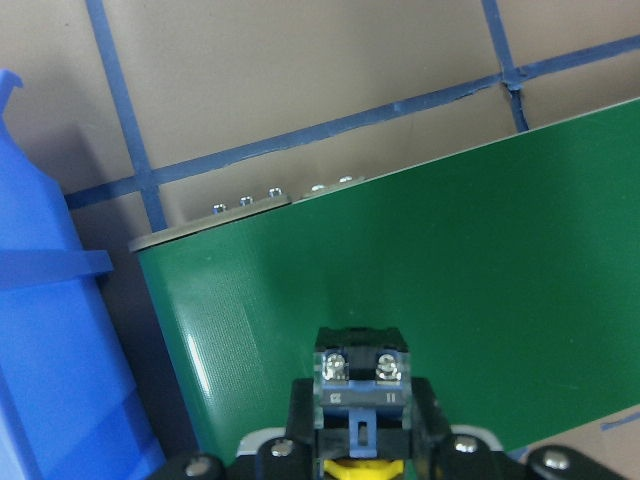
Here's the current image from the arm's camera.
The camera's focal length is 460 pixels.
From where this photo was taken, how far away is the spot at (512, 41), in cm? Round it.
About 31 cm

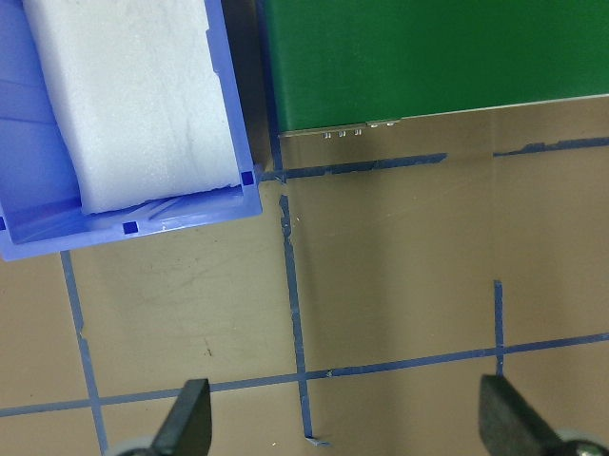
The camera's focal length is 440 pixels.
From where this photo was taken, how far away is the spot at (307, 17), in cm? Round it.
About 38 cm

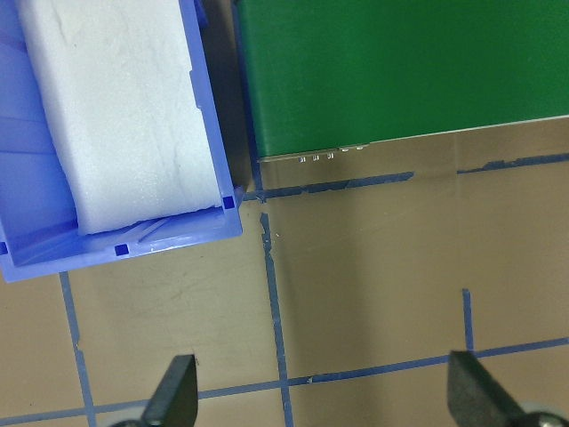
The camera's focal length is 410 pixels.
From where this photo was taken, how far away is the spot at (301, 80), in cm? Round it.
About 40 cm

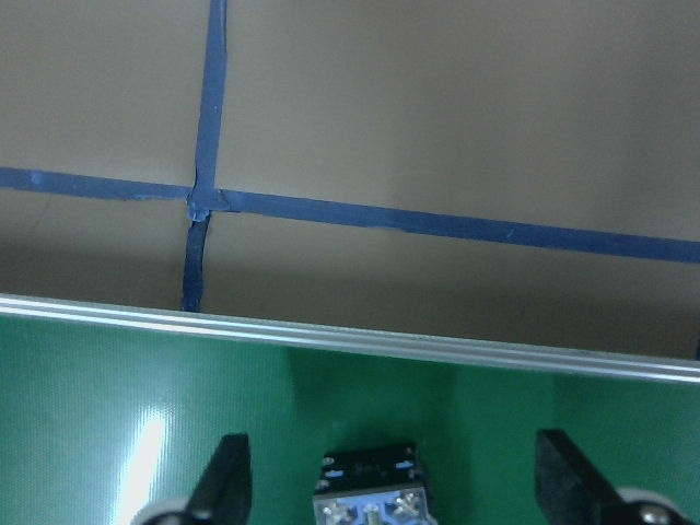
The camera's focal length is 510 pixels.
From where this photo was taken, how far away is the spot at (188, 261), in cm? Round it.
About 24 cm

